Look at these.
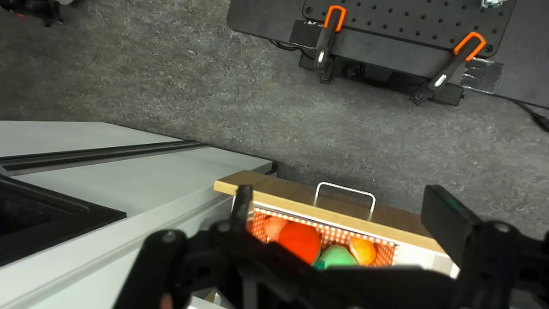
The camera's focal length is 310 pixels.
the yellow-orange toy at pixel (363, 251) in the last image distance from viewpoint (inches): 22
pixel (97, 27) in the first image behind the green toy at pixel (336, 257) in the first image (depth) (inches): 42
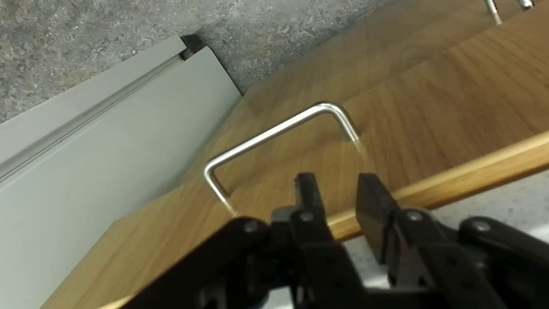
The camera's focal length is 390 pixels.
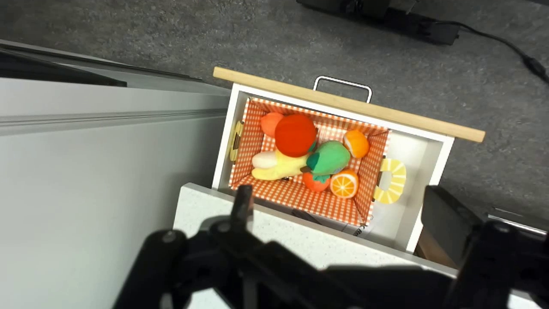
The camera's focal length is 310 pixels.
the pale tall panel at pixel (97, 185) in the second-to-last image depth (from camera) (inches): 20
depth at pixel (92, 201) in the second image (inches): 19
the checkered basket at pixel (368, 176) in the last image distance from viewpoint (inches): 23
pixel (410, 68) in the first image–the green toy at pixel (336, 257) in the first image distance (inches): 14
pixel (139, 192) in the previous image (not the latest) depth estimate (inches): 22
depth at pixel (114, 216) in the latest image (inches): 21
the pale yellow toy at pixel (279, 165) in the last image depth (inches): 25
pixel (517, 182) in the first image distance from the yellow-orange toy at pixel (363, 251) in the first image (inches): 38
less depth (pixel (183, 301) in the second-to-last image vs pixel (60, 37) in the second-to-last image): pixel (183, 301) in the second-to-last image
